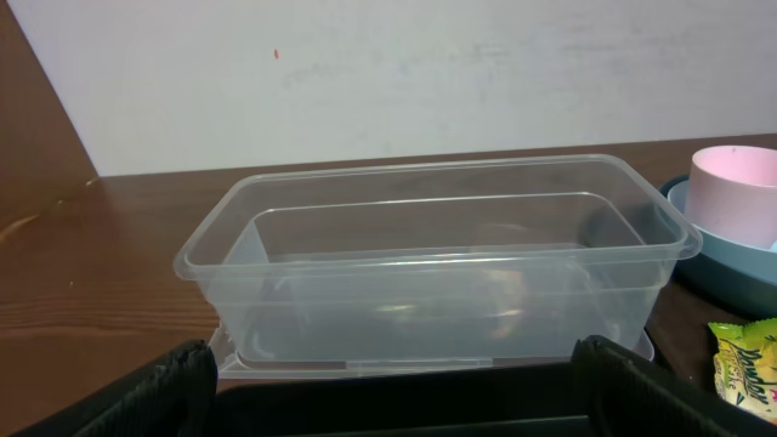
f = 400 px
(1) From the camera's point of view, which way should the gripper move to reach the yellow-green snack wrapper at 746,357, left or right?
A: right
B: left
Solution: A: right
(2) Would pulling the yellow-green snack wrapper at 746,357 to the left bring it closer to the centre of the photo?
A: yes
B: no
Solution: A: yes
